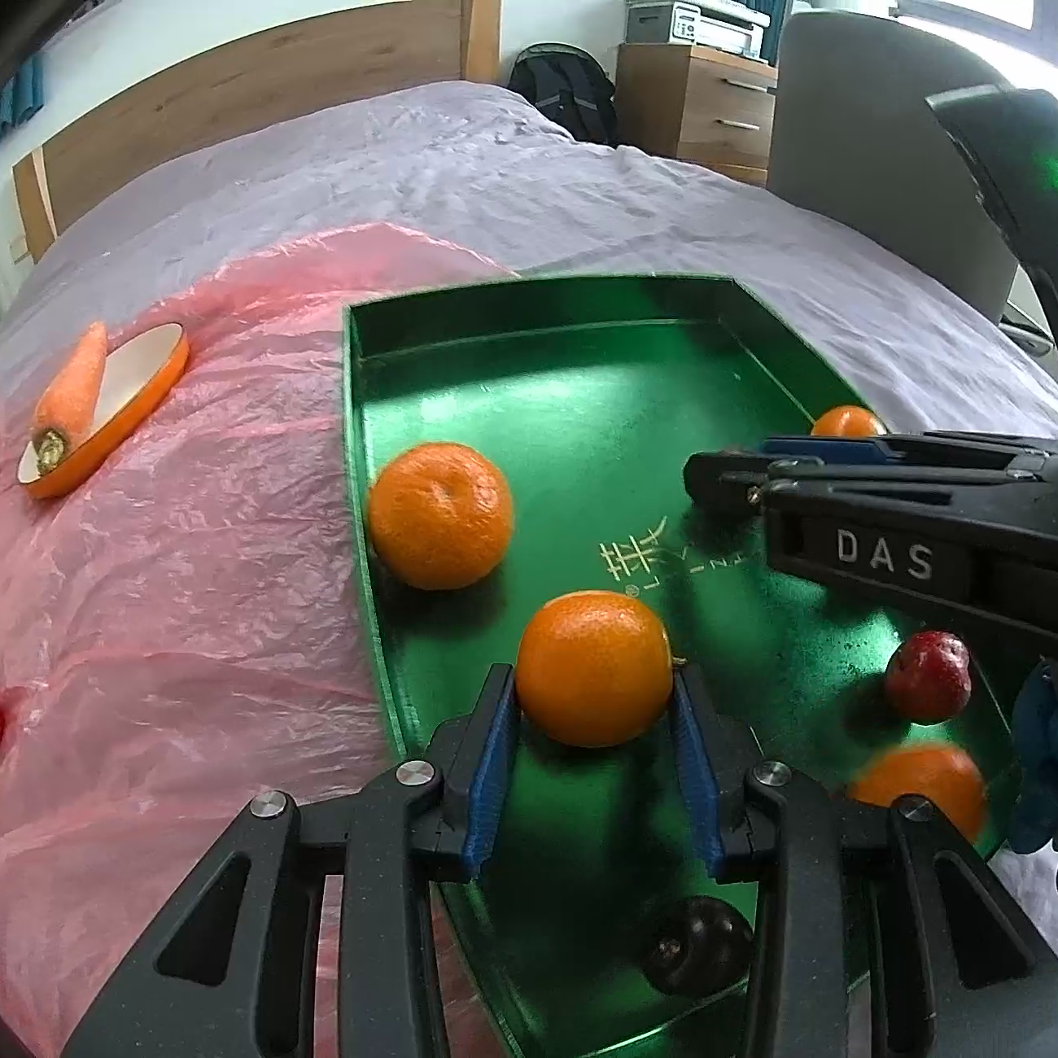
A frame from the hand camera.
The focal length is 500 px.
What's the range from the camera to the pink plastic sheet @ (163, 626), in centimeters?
12.9 centimeters

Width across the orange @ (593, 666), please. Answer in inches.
1.4 inches

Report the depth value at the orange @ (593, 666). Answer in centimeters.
10.5 centimeters

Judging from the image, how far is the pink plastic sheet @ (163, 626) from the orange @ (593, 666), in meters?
0.155 meters

